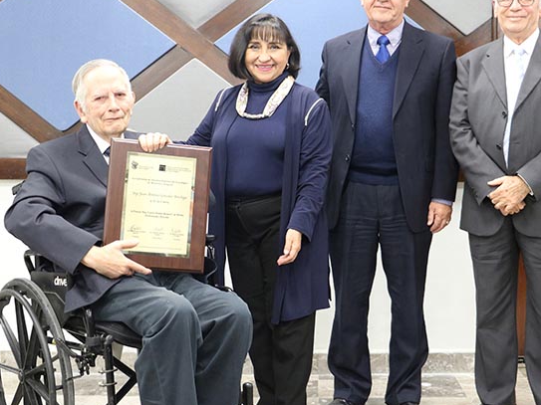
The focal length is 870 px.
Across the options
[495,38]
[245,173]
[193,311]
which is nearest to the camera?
[193,311]

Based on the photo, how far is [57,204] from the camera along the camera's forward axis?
8.22 ft

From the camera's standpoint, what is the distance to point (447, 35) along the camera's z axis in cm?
357

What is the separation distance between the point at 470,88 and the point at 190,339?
134cm

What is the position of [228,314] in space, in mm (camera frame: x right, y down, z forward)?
(-116, 312, 2401)

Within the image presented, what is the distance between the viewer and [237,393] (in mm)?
2441

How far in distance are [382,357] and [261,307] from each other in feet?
3.42

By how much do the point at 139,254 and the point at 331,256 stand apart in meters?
0.90

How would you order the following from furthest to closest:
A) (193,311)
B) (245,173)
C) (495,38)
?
(495,38) → (245,173) → (193,311)

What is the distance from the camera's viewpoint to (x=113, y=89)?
2587mm

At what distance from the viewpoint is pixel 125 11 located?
363 centimetres

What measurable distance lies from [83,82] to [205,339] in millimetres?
852

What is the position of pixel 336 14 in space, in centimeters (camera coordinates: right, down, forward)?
(27, -79, 361)

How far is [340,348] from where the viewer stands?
3143 millimetres

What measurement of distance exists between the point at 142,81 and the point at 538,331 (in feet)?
6.17

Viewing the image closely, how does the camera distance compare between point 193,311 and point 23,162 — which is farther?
point 23,162

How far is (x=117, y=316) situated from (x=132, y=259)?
187 mm

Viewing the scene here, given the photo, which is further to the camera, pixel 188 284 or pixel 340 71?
pixel 340 71

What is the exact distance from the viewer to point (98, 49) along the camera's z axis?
12.0ft

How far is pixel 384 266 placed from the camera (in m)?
3.11

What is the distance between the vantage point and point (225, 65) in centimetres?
363

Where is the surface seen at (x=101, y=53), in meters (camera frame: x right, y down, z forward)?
(-0.71, -0.63, 3.66)
